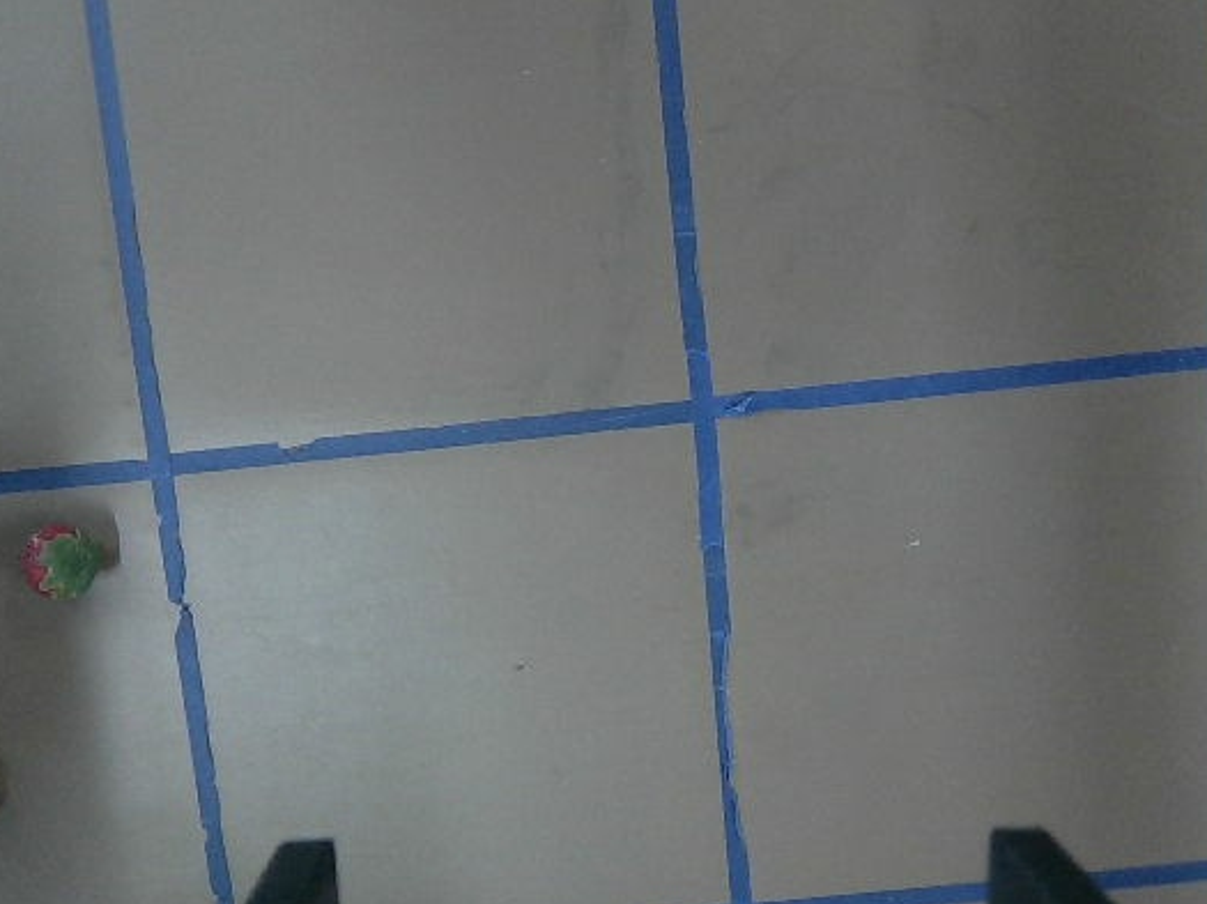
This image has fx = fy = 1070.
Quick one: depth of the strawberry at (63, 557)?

Around 45.9 centimeters.

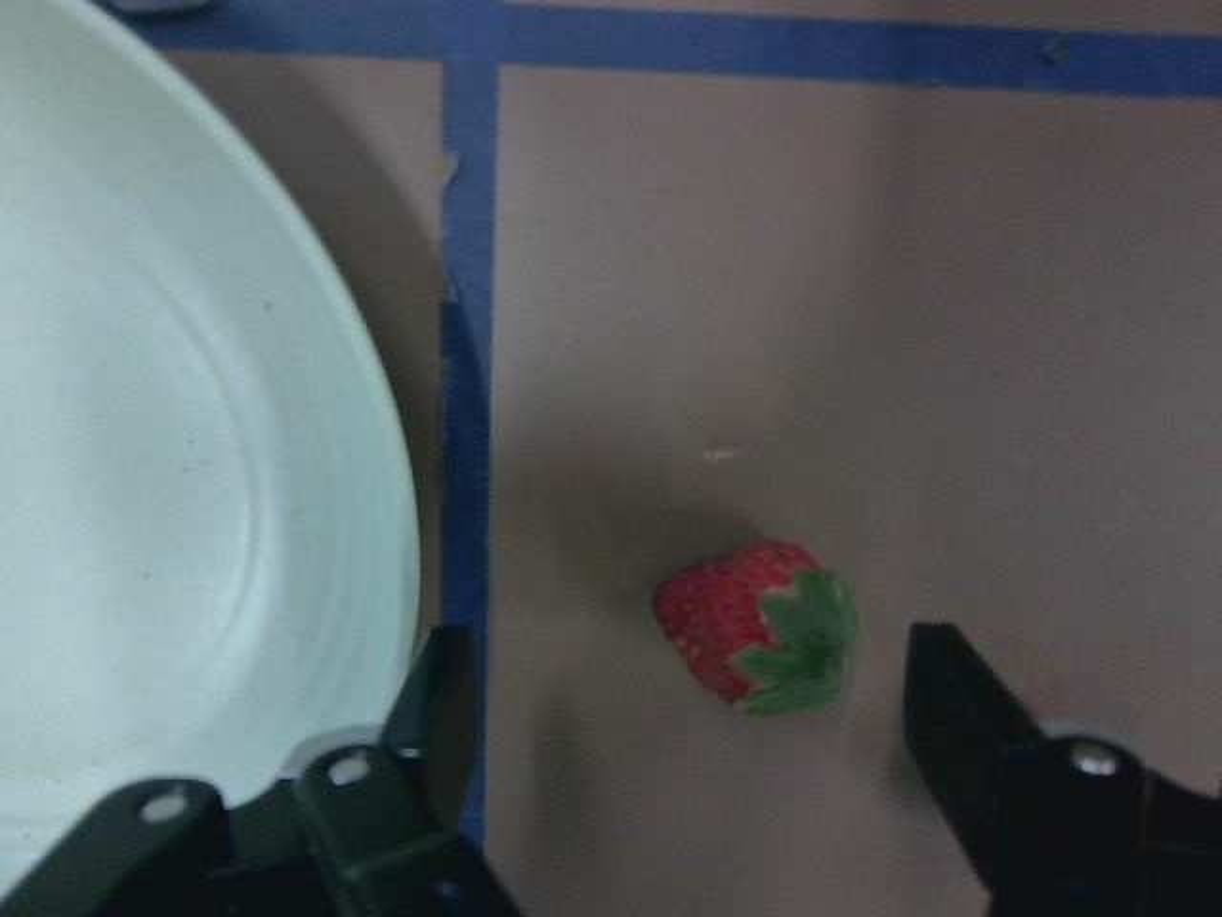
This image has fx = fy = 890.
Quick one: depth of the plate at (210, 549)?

Around 17.5 centimeters.

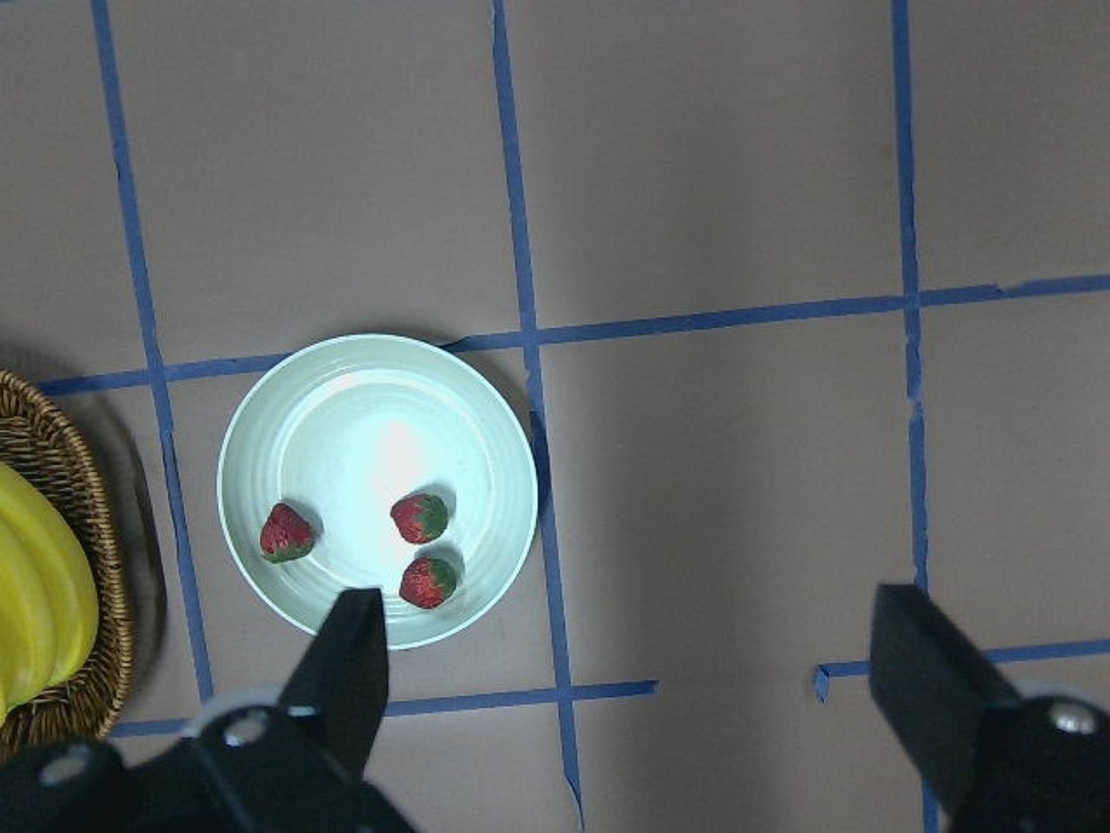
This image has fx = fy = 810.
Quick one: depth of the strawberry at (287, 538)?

Around 49.5 centimeters.

